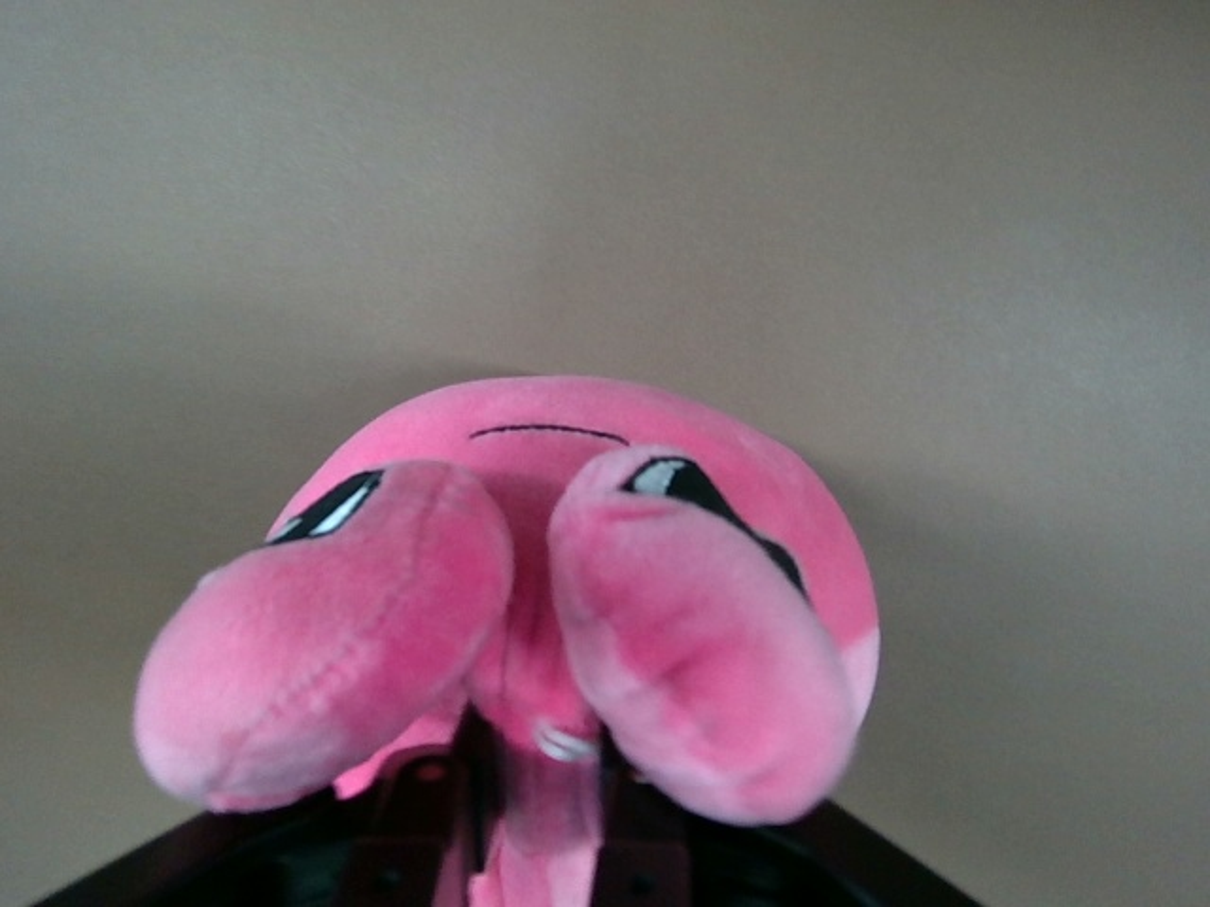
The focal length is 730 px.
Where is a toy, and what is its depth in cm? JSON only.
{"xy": [577, 558], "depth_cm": 11.1}
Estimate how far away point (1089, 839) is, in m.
0.295
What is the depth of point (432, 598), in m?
0.105
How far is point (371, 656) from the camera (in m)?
0.097
